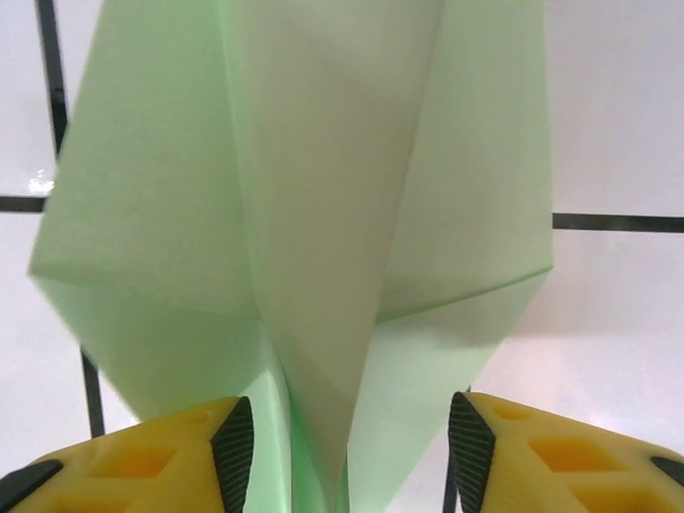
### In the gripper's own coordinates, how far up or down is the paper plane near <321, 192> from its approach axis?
Up: 4.1 cm

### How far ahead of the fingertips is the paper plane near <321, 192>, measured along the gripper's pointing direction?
3.2 cm

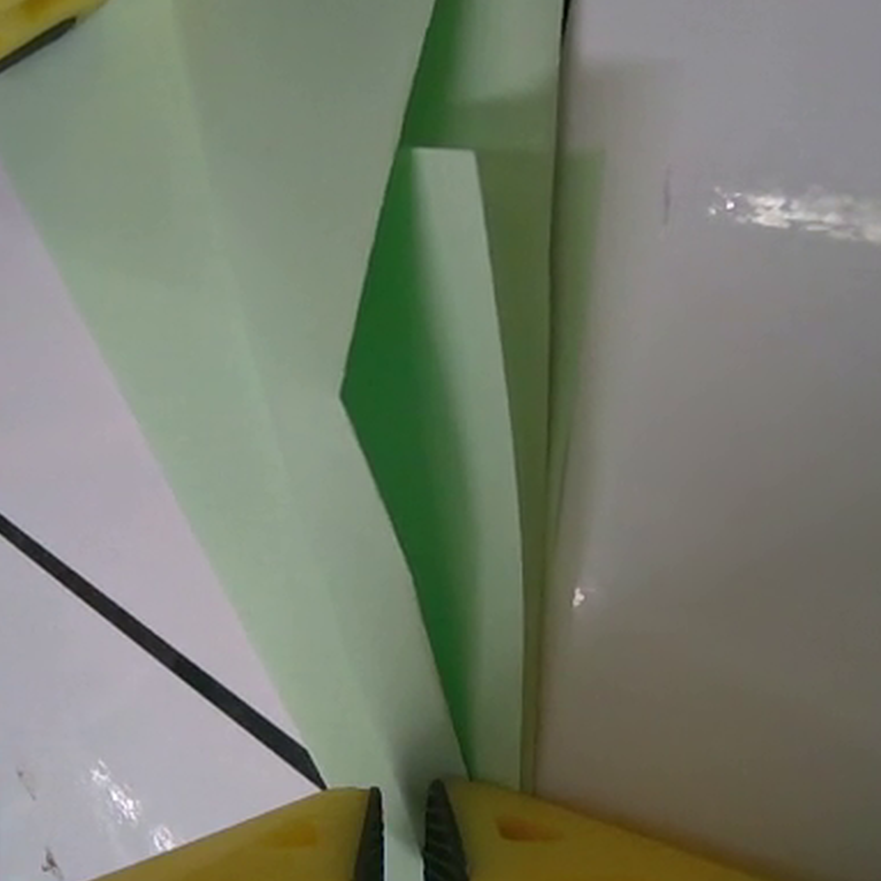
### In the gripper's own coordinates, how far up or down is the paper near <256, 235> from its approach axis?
Up: 5.5 cm

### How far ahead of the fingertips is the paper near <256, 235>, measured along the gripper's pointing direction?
2.9 cm

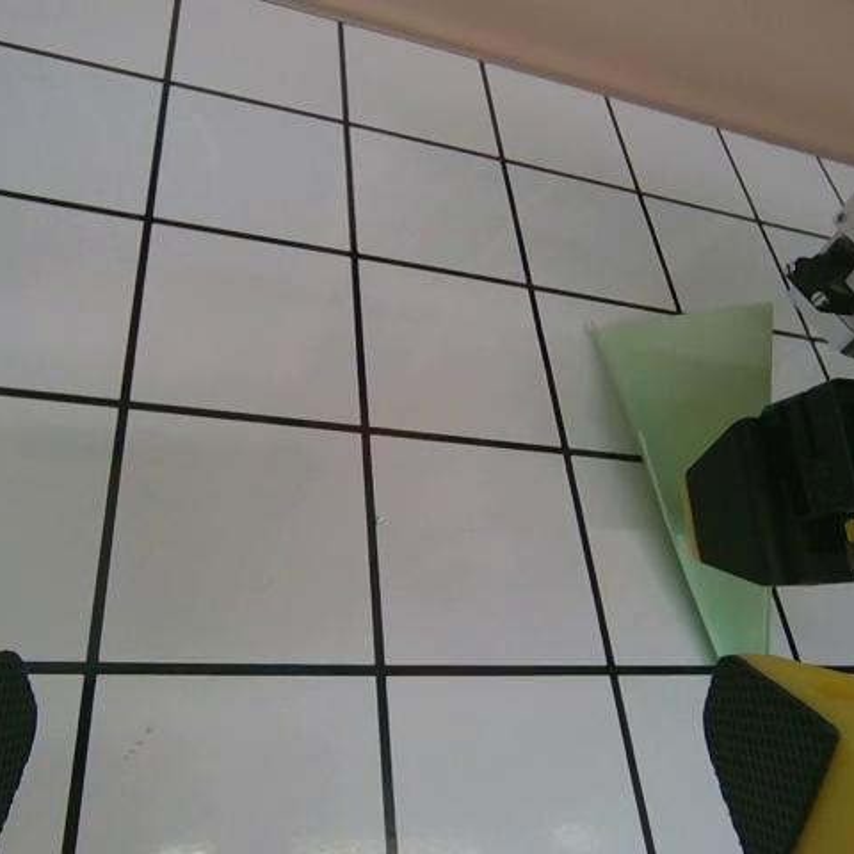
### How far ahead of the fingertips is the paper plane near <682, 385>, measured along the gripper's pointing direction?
27.5 cm

